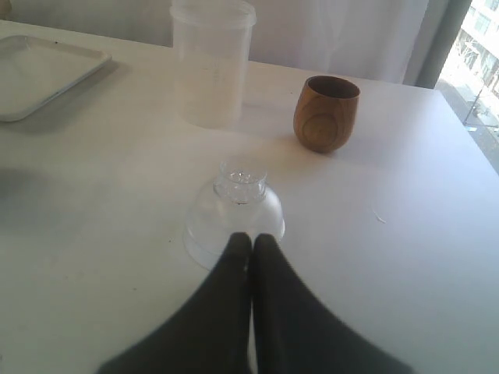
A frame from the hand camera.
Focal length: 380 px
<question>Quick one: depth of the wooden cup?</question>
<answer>Roughly 17.3 inches.</answer>
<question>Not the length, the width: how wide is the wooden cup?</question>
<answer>Roughly 2.8 inches.</answer>
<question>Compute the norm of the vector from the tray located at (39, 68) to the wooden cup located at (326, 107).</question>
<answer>Roughly 17.5 inches.</answer>
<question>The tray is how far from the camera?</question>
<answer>Roughly 23.4 inches.</answer>
